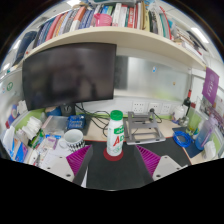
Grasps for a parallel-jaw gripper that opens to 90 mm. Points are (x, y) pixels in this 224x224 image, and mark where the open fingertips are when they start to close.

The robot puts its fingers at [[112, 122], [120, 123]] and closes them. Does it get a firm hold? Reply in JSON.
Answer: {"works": false, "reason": "too_narrow"}

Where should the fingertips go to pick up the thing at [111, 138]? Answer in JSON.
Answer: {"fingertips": [[106, 122], [126, 123]]}

